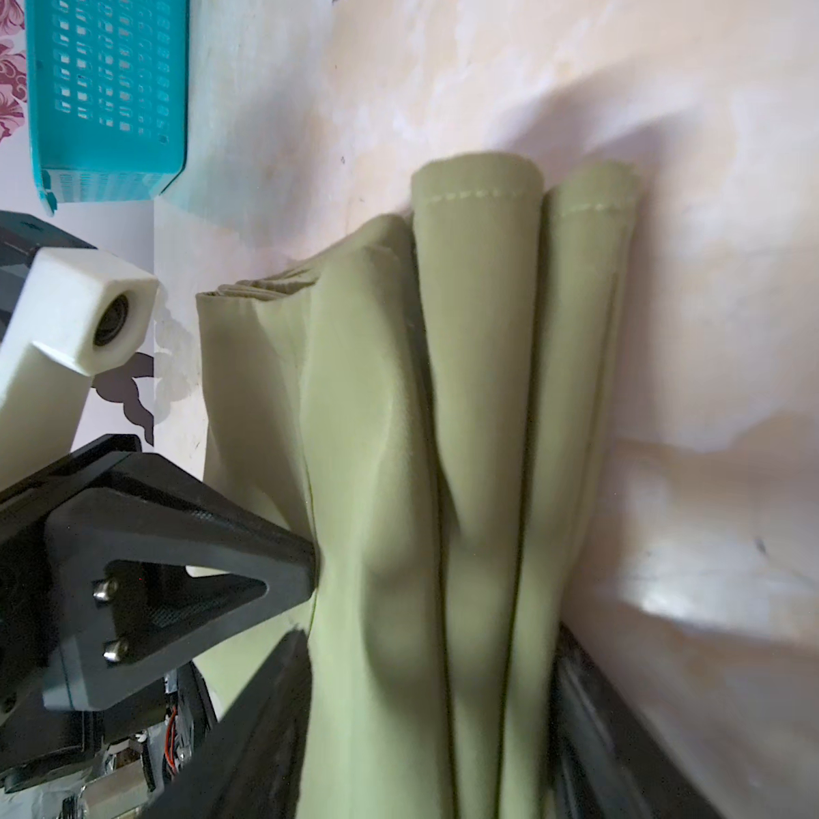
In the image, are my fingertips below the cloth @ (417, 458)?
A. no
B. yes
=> B
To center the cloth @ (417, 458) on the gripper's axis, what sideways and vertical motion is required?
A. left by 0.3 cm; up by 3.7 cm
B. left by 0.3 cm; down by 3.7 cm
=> A
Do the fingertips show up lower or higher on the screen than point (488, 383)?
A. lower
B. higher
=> A
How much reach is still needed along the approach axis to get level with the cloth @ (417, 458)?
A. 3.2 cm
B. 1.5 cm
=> B
